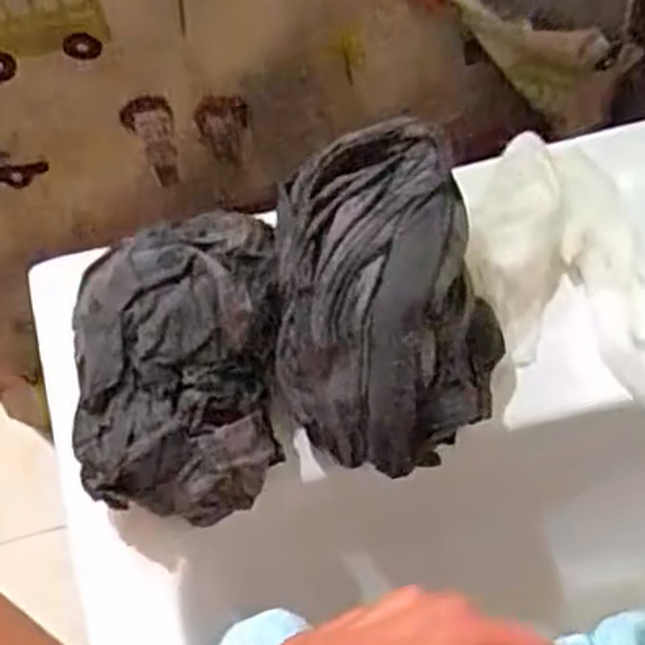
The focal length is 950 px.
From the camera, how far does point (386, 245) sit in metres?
0.423

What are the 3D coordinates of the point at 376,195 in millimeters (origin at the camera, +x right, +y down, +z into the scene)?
(25, -58, 438)

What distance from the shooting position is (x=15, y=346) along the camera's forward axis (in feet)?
2.532

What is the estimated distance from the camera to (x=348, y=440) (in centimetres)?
43.6

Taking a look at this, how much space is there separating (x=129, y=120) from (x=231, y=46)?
0.273ft

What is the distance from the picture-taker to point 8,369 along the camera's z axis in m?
0.824

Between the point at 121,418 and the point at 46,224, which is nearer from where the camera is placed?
the point at 121,418

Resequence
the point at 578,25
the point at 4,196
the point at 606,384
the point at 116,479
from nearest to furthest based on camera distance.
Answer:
the point at 116,479
the point at 606,384
the point at 578,25
the point at 4,196

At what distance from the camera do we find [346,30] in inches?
21.78

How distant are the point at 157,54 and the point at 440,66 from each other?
17.1cm

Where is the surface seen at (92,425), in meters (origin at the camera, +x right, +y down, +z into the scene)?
(-0.104, 0.047, 0.428)

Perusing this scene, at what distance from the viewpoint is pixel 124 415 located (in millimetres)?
428

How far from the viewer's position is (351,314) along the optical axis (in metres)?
0.421

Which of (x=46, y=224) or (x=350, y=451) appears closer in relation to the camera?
(x=350, y=451)

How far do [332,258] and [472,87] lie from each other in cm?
23.3

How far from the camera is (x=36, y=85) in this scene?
55.4 cm

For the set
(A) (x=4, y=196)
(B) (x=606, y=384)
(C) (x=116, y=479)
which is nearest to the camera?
(C) (x=116, y=479)

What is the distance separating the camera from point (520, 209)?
1.646 feet

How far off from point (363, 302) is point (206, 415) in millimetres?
87

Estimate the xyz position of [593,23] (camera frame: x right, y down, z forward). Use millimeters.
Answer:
(160, -176, 573)

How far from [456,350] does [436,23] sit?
227 mm

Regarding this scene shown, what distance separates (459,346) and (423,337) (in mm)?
25

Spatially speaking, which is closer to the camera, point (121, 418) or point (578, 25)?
point (121, 418)
